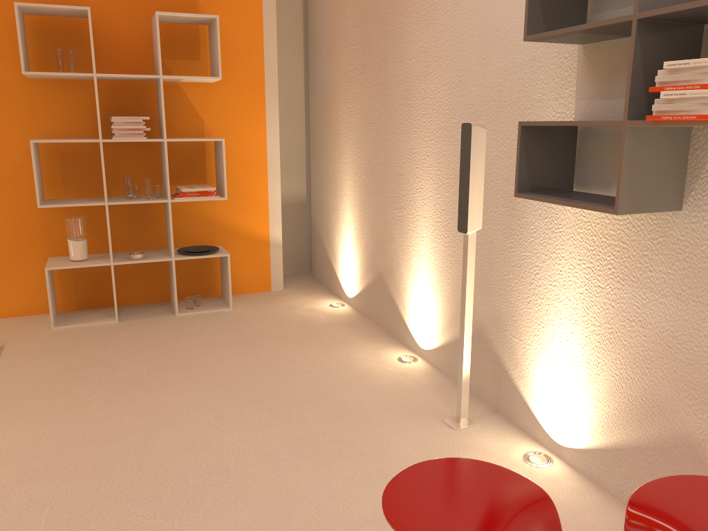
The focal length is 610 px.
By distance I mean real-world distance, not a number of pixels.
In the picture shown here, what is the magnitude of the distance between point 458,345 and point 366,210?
4.36 ft

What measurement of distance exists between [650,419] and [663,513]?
0.69m

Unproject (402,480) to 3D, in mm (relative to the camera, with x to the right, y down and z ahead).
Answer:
(119, 533, 1517)

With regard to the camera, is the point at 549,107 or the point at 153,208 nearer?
the point at 549,107

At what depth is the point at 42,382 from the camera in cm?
319

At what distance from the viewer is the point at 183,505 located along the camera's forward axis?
216 cm

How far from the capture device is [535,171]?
2.19m

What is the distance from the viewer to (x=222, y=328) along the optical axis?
4043mm

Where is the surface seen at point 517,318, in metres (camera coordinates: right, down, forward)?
(0.71, 0.23, 2.66)

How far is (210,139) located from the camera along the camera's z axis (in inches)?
162

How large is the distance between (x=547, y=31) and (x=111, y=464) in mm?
2288

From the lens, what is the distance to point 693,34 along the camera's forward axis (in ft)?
5.64

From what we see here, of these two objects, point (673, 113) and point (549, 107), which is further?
point (549, 107)

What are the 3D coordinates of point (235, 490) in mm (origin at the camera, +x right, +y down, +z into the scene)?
(-435, 826, 2250)

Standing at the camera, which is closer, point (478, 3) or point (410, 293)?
point (478, 3)

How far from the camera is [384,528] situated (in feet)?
6.69

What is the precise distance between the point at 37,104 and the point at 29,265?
1091 mm

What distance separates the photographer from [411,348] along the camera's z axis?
3.65 m

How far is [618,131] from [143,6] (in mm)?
3398

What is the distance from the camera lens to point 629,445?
212cm

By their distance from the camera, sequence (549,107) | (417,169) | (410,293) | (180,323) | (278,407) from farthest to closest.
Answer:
(180,323)
(410,293)
(417,169)
(278,407)
(549,107)

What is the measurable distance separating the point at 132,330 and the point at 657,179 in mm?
3274

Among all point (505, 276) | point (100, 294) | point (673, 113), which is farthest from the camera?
point (100, 294)
